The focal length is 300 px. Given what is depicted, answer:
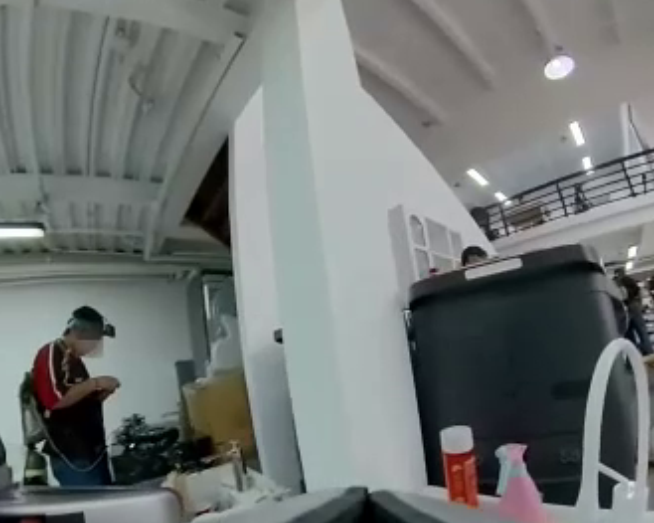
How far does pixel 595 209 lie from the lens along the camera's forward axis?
4.169 m

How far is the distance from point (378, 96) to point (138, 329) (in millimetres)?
5121

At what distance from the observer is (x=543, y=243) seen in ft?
15.485

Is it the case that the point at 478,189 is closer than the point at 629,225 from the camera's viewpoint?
No

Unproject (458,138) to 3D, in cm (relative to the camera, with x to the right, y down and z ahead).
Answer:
(251.3, -255.7, 574.4)

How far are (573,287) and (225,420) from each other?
1.618 meters

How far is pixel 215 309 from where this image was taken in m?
2.348

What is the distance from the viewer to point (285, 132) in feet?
2.793

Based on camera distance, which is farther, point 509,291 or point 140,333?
point 140,333

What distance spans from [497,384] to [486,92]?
6363 mm

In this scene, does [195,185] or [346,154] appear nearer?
[346,154]

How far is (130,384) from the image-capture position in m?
2.995

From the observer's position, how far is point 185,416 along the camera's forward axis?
1.640 m

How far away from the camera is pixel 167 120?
2084 mm

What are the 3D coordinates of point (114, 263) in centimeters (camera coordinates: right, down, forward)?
(-246.4, -9.1, 324.2)

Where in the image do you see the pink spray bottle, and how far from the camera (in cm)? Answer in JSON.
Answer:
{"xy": [519, 480], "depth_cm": 34.0}

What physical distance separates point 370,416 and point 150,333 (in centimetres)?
361.7

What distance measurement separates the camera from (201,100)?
1791 mm
